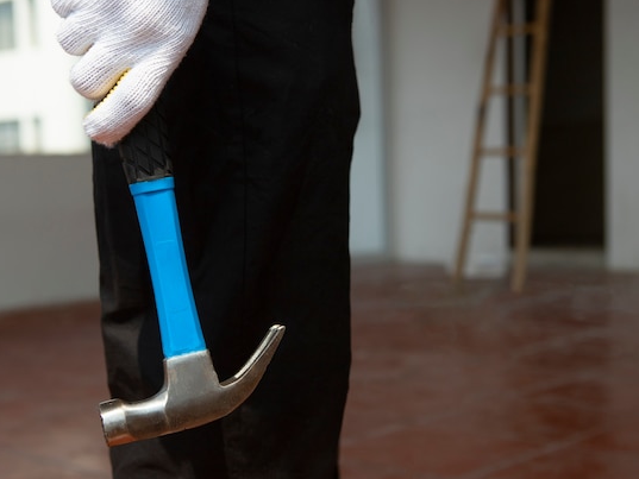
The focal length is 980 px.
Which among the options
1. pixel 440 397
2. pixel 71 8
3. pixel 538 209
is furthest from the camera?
pixel 538 209

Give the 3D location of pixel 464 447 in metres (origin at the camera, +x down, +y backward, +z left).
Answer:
(0.40, -1.90, -0.28)

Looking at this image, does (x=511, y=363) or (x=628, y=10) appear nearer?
(x=511, y=363)

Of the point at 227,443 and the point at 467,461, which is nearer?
the point at 227,443

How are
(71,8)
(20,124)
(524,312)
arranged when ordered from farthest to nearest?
(20,124)
(524,312)
(71,8)

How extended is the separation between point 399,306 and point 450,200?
83.2 inches

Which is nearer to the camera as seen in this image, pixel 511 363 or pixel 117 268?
pixel 117 268

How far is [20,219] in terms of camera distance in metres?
4.73

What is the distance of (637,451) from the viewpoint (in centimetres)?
182

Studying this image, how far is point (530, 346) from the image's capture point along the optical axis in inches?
121

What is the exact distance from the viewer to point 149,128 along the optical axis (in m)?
0.70

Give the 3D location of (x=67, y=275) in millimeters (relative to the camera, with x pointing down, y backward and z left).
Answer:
(178, -4932, 1257)

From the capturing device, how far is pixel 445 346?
3117 millimetres

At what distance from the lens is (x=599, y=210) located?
7.89m

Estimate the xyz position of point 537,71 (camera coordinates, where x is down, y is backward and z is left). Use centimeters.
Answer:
(-79, -463, -103)

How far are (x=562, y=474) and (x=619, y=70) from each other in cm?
410

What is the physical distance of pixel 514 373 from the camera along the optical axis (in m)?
2.63

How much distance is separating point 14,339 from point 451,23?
11.6ft

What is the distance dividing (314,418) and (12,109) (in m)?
4.22

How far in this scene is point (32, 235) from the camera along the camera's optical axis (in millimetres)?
4794

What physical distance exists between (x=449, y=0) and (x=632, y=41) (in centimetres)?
129

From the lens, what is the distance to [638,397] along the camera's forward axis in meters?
2.28

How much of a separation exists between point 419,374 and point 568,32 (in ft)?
18.2
